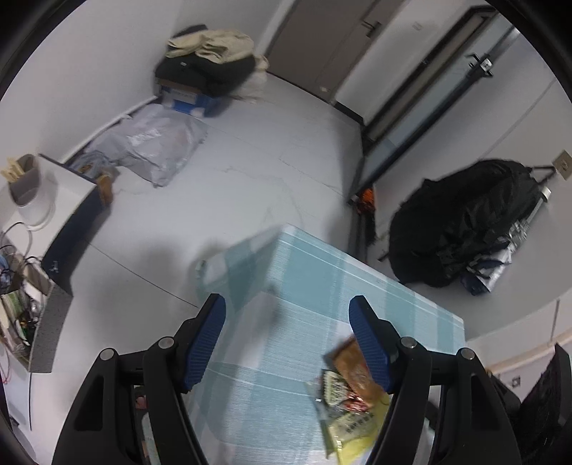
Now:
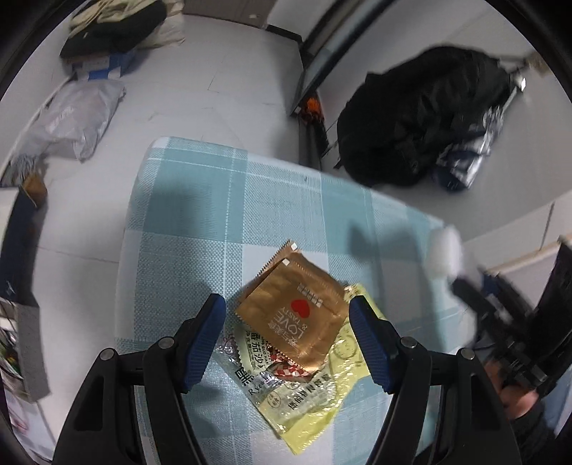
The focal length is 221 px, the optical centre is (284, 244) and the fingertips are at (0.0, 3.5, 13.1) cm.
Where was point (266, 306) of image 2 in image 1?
[350, 362]
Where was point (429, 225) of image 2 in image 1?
[452, 322]
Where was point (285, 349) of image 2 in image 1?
[358, 391]
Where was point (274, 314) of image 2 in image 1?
[354, 367]
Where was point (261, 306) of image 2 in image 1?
[347, 362]
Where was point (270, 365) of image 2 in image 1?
[343, 400]
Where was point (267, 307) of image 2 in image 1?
[350, 363]
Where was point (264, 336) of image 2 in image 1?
[347, 381]
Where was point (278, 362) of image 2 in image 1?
[349, 399]
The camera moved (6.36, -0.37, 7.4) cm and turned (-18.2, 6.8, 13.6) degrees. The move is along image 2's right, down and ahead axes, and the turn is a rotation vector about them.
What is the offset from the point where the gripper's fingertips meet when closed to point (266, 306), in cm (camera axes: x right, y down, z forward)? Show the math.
In image 1: (350, 362)
Lens distortion: too large to triangulate
Depth by eye ≈ 12.5 cm
Right of the camera = (x - centre x) × depth / focal length = (266 - 284) × 12.5 / 221 = -1.0 cm
Down from the camera = (y - centre y) × depth / focal length = (306 - 244) × 12.5 / 221 = 3.5 cm
Offset = (right, down, depth) - fingertips = (-1.0, 3.5, 12.5) - (0.0, 3.5, 13.1) = (-1.0, 0.0, -0.6) cm
Between the fingers? yes
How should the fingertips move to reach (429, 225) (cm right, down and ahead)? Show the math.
In image 1: (452, 322)
Lens distortion: too large to triangulate
Depth by eye ≈ 27.7 cm
Right of the camera ≈ 21.7 cm
Down from the camera ≈ -2.9 cm
Offset = (right, down, depth) - fingertips = (21.7, -2.9, 27.7) - (0.0, 3.5, 13.1) = (21.7, -6.4, 14.6) cm
Between the fingers? no
